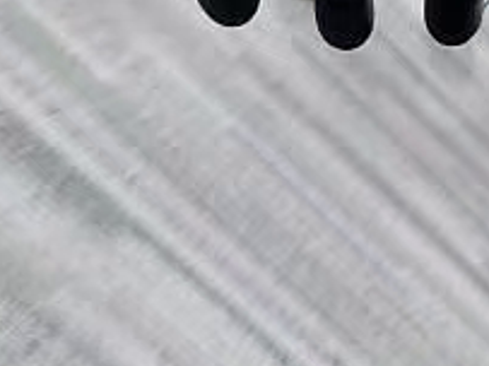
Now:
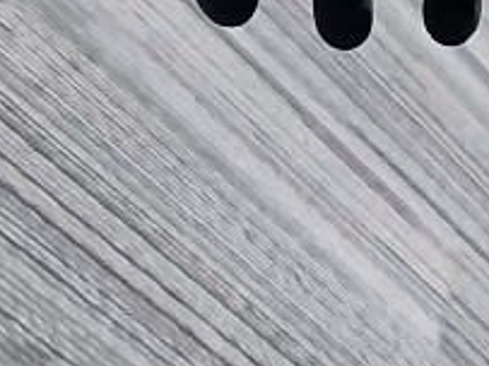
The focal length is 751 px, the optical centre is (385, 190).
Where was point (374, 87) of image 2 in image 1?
[352, 302]
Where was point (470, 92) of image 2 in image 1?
[453, 289]
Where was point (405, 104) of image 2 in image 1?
[386, 318]
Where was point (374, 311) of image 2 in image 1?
out of view
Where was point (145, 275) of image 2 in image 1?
out of view
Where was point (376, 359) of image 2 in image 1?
out of view
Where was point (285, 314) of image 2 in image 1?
out of view
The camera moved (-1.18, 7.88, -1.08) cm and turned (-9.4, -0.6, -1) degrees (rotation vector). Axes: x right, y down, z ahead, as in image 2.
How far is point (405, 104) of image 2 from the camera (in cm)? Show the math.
In image 1: (386, 318)
Lens distortion: small
Without the rotation = (386, 318) rotated by (9.4, 0.6, 1) degrees = (393, 194)
Disparity in y = 194 - 104 = 90 px
Pixels from centre = 194 - 190 = 4 px
Depth = (focal length × move down - pixels from centre × move ahead) / disparity = (751 × 7.88 - 4 × (-1.08)) / 90 = (5917.88 - (-4.32)) / 90 = 5922.2 / 90 = 65.8 cm
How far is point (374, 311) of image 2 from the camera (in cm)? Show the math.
In image 1: out of view, so can't triangulate
Estimated depth ≈ 50.1 cm
